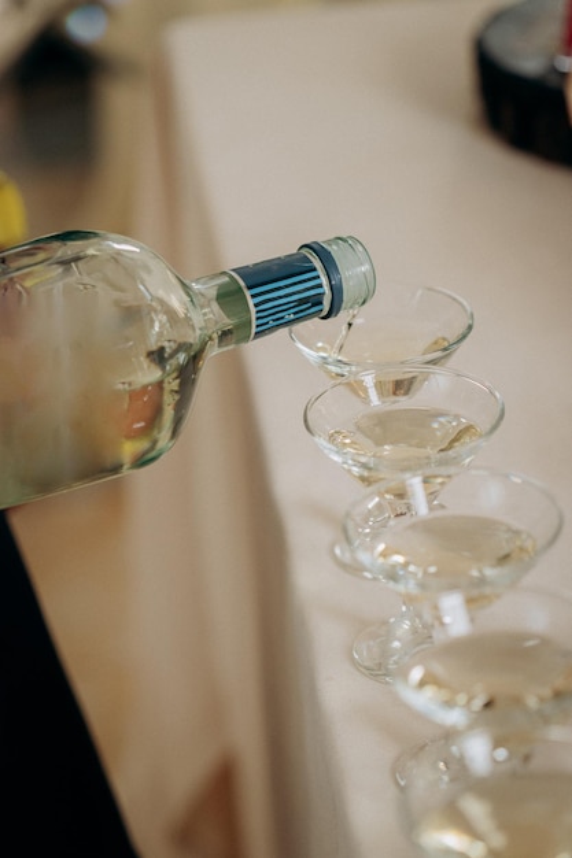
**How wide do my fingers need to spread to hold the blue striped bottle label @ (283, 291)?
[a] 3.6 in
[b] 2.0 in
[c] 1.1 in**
[c]

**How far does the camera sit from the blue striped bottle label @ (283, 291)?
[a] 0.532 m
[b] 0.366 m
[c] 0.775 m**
[c]

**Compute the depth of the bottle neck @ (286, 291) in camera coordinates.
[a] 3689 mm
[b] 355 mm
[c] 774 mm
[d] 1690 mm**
[c]

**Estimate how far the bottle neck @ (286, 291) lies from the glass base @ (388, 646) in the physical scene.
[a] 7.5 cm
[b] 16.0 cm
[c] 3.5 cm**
[b]

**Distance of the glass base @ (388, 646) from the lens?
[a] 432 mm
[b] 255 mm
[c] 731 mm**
[c]

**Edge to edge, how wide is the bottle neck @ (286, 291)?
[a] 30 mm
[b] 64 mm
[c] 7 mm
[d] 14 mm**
[a]

